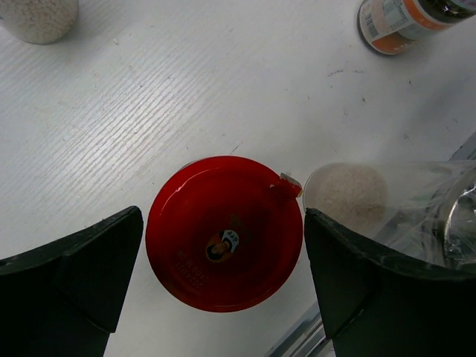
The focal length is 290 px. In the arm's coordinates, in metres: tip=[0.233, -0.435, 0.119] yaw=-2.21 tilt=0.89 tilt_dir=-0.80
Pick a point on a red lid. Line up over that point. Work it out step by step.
Red lid: at (224, 233)
Where the gripper would land: (221, 214)
Error right in the image ≈ -0.003 m
Error up in the image ≈ -0.005 m
Image right, in the arm's axes = (cos(yaw), sin(yaw)) = (cos(-2.21), sin(-2.21)) = (-0.597, -0.803)
Image up, in the arm's axes = (-sin(yaw), cos(yaw)) = (0.803, -0.597)
Move = error right × image right + error up × image up = -0.003 × (-0.597, -0.803) + (-0.005) × (0.803, -0.597) = (-0.002, 0.005) m
Goal = tip + move = (0.233, -0.435) + (-0.002, 0.005) = (0.231, -0.430) m
Length of the move = √((-0.002)² + 0.005²) = 0.005 m
Lined up before moving (within 0.02 m)? 0.005 < 0.02, so yes
